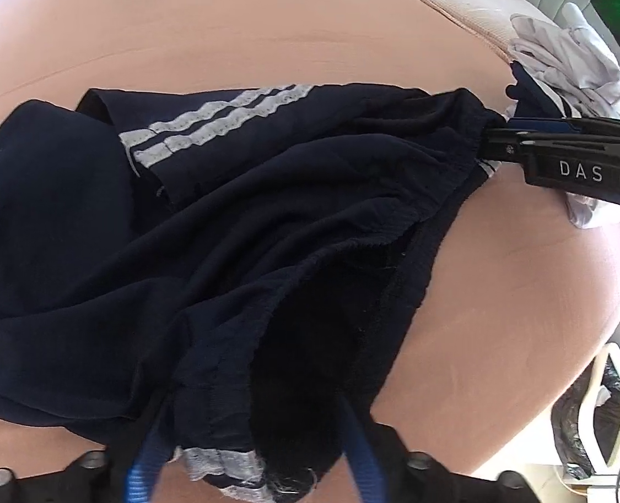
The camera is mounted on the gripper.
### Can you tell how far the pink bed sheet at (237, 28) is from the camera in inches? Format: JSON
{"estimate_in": 7.9}

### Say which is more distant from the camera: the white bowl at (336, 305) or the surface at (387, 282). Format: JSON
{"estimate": null}

